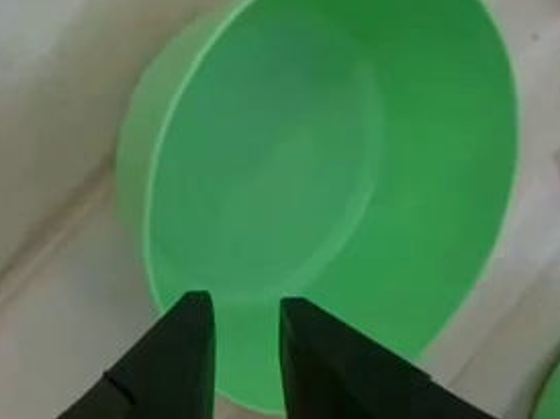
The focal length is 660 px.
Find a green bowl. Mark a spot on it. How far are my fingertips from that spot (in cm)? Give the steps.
Where the fingertips would meet: pixel (248, 323), depth ~ 11.0 cm
Green bowl: pixel (319, 137), depth ~ 20.9 cm
Forward = object depth - fingertip depth = 20.9 - 11.0 = 9.9 cm
Right of the fingertips ~ 3.2 cm
Down from the fingertips ~ -4.1 cm
Straight-line distance = sqrt(forward**2 + right**2 + down**2) = sqrt(9.9**2 + 3.2**2 + (-4.1)**2) = 11.2 cm
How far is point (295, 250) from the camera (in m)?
0.22
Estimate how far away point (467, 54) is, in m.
0.18
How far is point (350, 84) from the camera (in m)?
0.21
